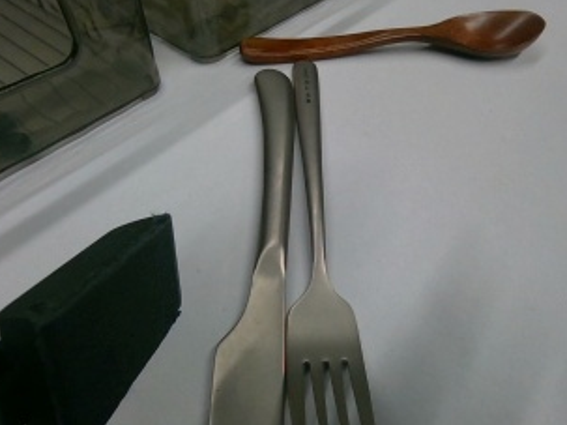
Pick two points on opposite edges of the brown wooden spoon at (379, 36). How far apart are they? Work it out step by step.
True size ≈ 17.3 cm
Edges: (243, 40), (539, 33)
Apparent size = √((539 − 243)² + (40 − 33)²) = 296 px
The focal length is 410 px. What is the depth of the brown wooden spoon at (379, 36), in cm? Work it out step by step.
Depth = focal length × true size ÷ apparent size = 410 × 17.3 ÷ 296 = 24.0 cm
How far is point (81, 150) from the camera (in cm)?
16.8
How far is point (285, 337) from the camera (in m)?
0.130
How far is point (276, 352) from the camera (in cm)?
12.5
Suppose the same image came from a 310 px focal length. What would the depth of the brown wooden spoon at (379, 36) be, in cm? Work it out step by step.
Depth = focal length × true size ÷ apparent size = 310 × 17.3 ÷ 296 = 18.1 cm
